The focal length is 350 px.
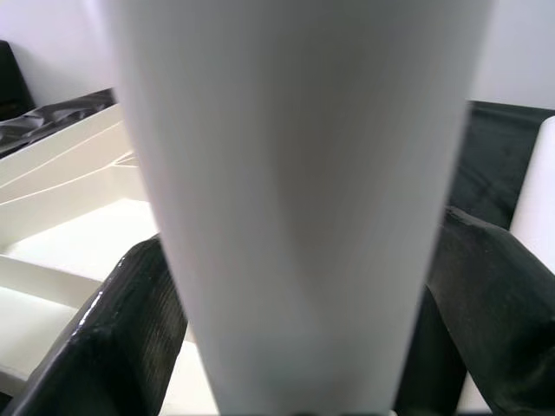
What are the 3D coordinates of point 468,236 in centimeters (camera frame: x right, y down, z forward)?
(3.9, 0.7, 7.0)

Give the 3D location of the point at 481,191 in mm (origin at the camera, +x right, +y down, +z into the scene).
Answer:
(171, -10, 292)

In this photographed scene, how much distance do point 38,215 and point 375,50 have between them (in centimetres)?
30.6

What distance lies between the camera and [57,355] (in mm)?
54

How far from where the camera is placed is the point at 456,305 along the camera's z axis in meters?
0.071

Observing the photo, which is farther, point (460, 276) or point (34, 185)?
point (34, 185)

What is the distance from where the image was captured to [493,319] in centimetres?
6.3

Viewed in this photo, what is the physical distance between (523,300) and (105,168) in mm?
343

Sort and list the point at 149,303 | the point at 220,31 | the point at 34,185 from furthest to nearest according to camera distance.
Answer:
the point at 34,185
the point at 149,303
the point at 220,31

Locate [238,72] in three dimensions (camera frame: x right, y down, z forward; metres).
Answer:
(-0.005, -0.017, 0.044)

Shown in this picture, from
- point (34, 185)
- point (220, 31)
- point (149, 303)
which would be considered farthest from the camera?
point (34, 185)

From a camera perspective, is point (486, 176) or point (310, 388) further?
point (486, 176)

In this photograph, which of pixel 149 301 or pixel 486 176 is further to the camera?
pixel 486 176

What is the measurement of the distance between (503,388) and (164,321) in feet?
0.203

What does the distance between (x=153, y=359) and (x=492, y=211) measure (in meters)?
0.274

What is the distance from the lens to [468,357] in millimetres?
69

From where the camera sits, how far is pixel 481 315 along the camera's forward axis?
0.065 metres

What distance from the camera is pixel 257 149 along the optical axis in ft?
0.159

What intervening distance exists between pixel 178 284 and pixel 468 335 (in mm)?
58

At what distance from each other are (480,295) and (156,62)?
6.8 centimetres

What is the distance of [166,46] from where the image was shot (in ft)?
0.146

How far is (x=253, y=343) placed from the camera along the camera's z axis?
59 mm

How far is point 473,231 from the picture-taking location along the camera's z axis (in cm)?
7.0
